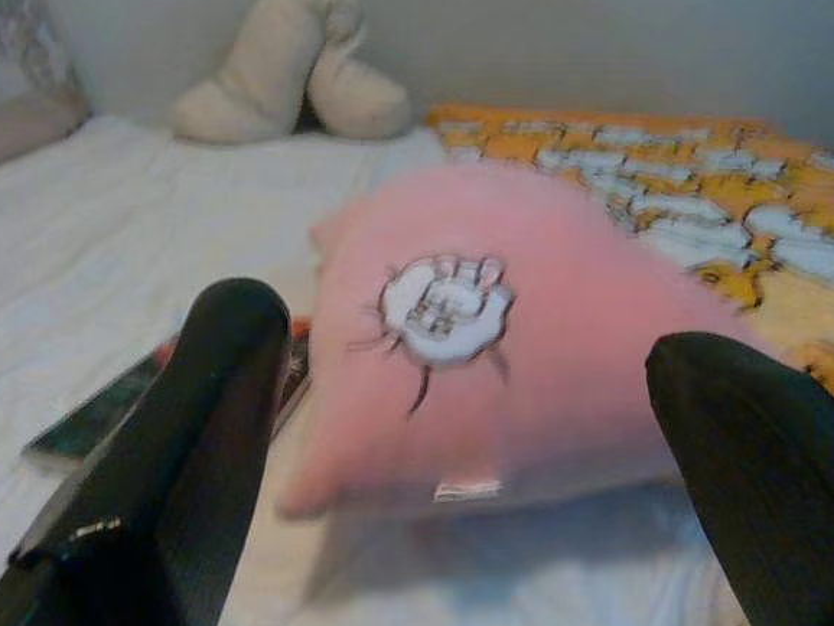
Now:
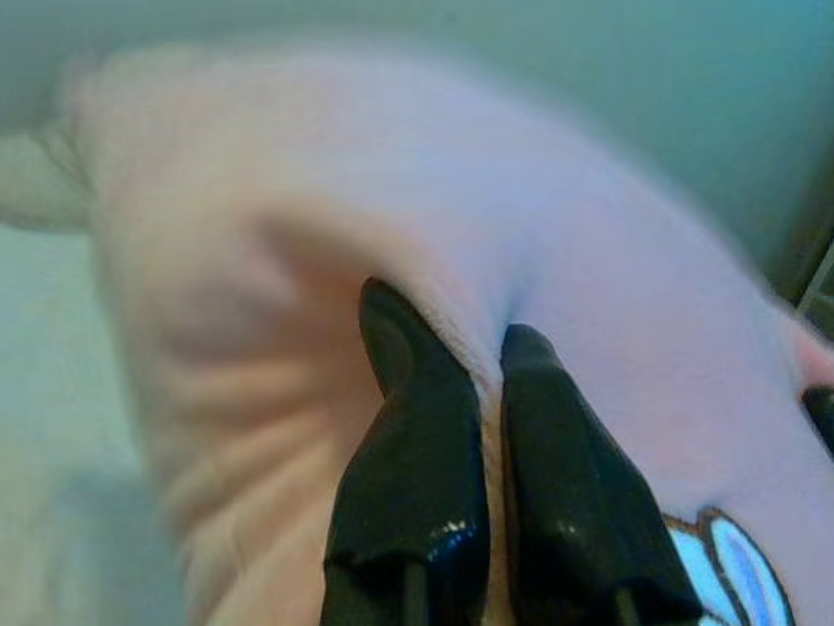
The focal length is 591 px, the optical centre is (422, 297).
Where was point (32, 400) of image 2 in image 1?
[222, 223]
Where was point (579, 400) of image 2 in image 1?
on the gripper
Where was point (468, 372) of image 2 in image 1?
moved
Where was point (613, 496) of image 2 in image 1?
on the gripper
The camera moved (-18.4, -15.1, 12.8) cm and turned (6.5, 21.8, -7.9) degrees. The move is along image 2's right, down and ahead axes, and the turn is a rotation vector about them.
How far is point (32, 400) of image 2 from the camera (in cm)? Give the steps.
Same point in image 1: (222, 223)
Lens distortion: small
Corrected for the turn = (222, 223) rotated by (-6.5, -21.8, 7.9) degrees = (-66, 231)
Shift in y = 231 - 400 = -169 px
Pixels from centre = 231 - 297 = -66 px
Depth = (focal length * move down - pixels from centre * move ahead) / shift = (591 * (-15.1) - (-66) * 12.8) / (-169) = (-8924.1 - (-844.8)) / (-169) = -8079.3 / (-169) = 47.8 cm
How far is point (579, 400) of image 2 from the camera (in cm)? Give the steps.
Same point in image 1: it moves with the camera, so can't triangulate
Depth by eye: about 7.2 cm
